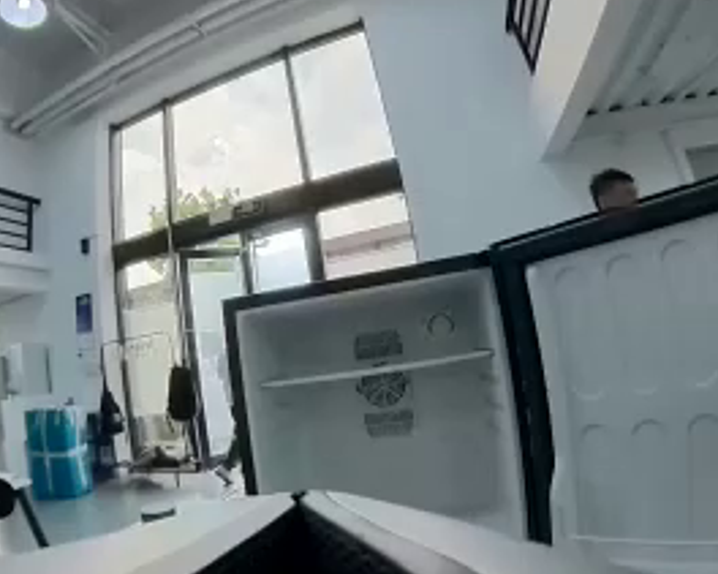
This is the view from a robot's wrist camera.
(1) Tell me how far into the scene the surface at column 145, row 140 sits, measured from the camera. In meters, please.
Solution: ~4.58 metres
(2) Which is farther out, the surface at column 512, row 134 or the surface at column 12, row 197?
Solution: The surface at column 12, row 197
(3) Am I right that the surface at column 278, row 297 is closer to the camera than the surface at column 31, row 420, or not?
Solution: Yes
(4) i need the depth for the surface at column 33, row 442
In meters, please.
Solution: ~3.06 metres
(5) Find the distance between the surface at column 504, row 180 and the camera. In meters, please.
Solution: ~3.27 metres
